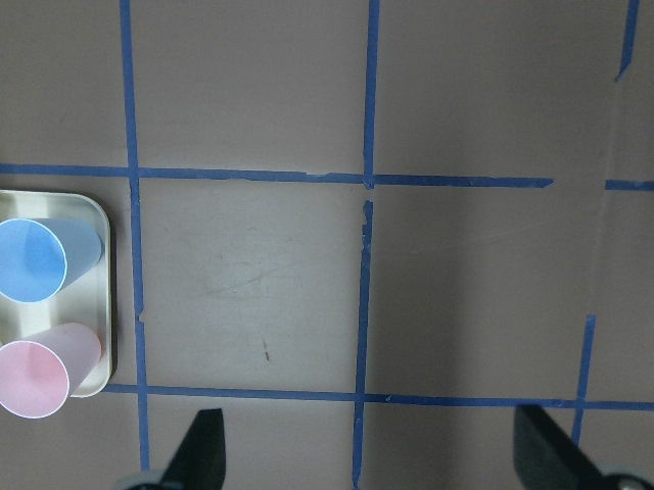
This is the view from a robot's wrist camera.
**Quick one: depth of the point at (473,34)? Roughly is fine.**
18 in.

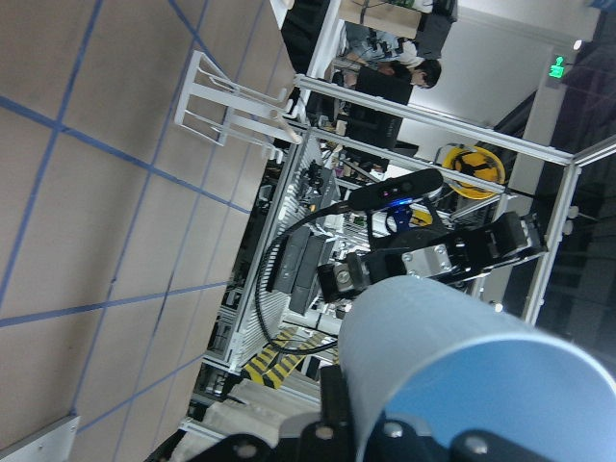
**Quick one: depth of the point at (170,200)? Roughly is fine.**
28 in.

